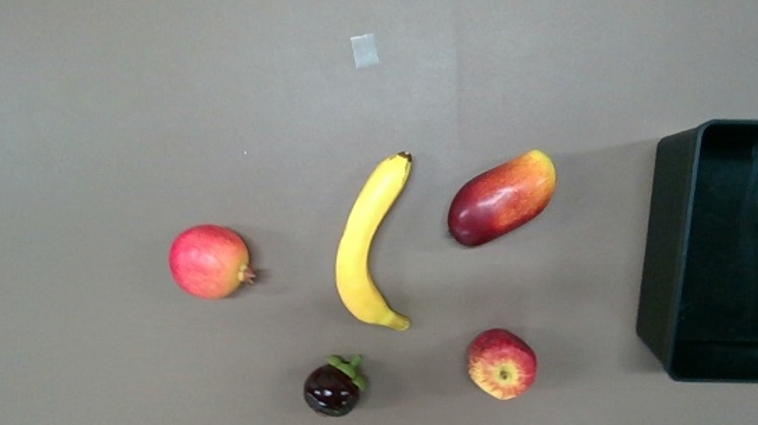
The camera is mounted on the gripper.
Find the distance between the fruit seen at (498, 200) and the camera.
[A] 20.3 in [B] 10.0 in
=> [A] 20.3 in
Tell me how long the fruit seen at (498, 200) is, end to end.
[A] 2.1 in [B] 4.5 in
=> [B] 4.5 in
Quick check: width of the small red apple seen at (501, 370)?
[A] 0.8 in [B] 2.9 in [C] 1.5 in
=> [B] 2.9 in
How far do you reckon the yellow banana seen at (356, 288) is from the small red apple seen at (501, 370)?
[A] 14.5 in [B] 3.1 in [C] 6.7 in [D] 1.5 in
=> [C] 6.7 in
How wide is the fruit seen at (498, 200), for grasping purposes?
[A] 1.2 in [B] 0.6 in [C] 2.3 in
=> [C] 2.3 in
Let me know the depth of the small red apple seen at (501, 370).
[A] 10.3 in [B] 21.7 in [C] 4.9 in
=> [B] 21.7 in
